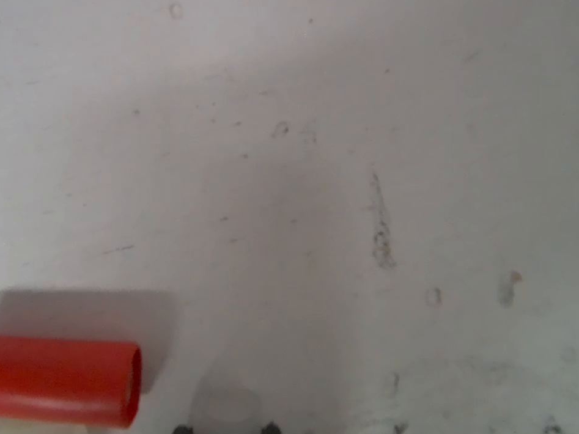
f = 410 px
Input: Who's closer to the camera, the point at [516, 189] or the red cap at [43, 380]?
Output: red cap at [43, 380]
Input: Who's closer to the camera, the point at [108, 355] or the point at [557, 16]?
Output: point at [108, 355]
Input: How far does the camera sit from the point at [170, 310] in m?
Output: 0.09
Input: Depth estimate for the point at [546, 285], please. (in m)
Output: 0.11
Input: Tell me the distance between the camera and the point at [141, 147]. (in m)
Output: 0.09
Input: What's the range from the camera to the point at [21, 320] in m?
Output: 0.09
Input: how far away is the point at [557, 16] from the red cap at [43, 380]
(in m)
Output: 0.14
